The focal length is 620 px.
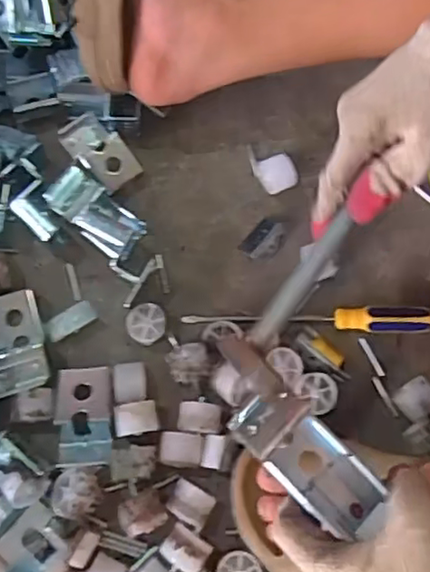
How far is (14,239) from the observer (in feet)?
1.929

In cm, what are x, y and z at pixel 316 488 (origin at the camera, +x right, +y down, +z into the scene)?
(6.6, 12.7, 42.8)

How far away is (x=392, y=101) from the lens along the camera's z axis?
37.7 cm

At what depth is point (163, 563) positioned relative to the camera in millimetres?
527

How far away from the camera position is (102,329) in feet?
1.902

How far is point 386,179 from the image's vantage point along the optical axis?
390mm

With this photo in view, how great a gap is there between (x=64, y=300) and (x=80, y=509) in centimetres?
18.4

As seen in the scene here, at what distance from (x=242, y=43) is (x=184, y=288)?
0.233 meters

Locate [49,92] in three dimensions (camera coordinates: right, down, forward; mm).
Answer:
(-173, -205, 627)

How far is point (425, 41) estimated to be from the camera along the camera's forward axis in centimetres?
37.3

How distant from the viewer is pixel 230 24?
0.520 meters

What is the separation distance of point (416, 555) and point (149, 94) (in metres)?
0.411

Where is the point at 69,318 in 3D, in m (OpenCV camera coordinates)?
(-0.133, 0.026, 0.580)

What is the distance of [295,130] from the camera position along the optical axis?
2.114 feet

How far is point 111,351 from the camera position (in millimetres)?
578

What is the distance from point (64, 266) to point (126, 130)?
14.9 centimetres

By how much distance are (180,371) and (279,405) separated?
164 millimetres

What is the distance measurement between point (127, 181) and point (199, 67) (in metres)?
0.139
